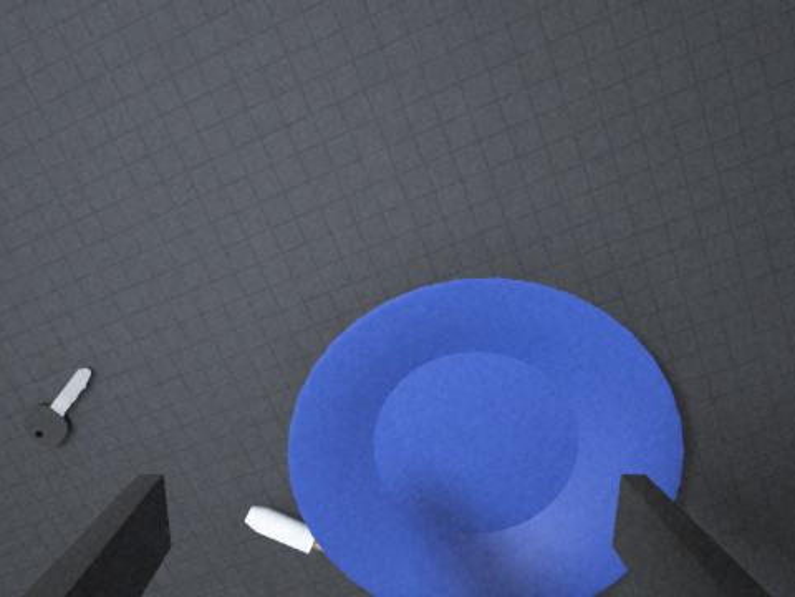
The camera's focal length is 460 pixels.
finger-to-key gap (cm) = 19.4
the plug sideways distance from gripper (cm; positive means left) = +4.9
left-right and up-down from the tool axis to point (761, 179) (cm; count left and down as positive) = [-14.3, -8.0]
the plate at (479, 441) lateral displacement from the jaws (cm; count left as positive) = -4.2
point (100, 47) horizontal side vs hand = left
